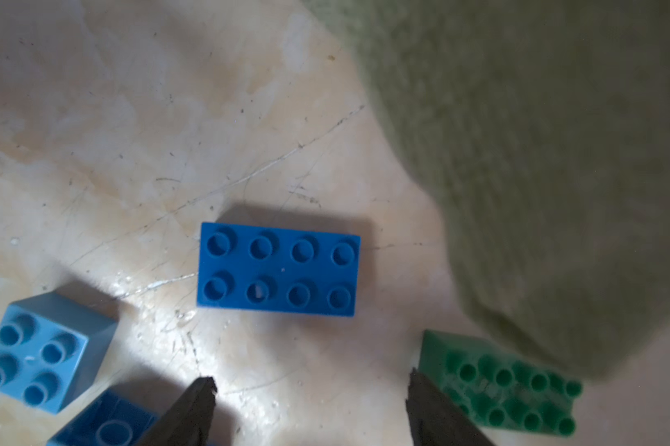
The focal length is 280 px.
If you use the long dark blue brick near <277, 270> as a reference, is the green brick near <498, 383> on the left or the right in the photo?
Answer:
right
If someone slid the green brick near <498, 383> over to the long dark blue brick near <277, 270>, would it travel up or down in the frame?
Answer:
up
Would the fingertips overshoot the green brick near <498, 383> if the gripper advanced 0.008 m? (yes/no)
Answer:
No.
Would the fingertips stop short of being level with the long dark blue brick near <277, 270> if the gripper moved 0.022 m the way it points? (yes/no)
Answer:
Yes.
